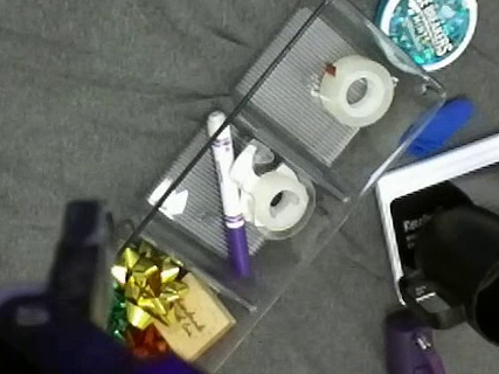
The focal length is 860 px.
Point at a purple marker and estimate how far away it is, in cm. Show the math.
Pixel: (222, 150)
Edge pixels: (215, 111), (242, 277)
Apparent size = √((242 - 215)² + (277 - 111)²) = 168 px
True size ≈ 13.6 cm
Depth = focal length × true size / apparent size = 860 × 13.6 / 168 = 69.6 cm
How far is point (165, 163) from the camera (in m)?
0.67
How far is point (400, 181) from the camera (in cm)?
69.7
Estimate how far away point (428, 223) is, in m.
0.70
